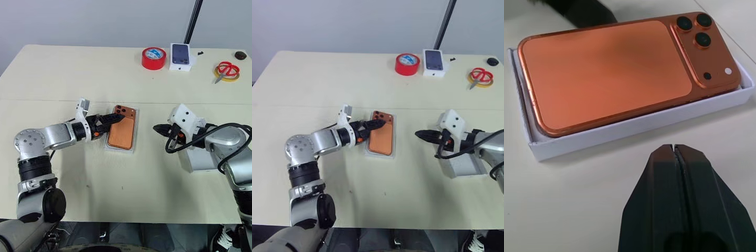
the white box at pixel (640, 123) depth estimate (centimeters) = 19.2
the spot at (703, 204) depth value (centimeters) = 6.2
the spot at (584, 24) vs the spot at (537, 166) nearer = spot at (537, 166)
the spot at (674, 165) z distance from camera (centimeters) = 7.6
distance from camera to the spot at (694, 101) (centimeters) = 20.2
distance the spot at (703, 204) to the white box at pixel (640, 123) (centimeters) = 13.3
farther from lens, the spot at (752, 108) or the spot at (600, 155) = spot at (752, 108)
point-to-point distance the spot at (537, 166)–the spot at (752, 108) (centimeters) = 18.4
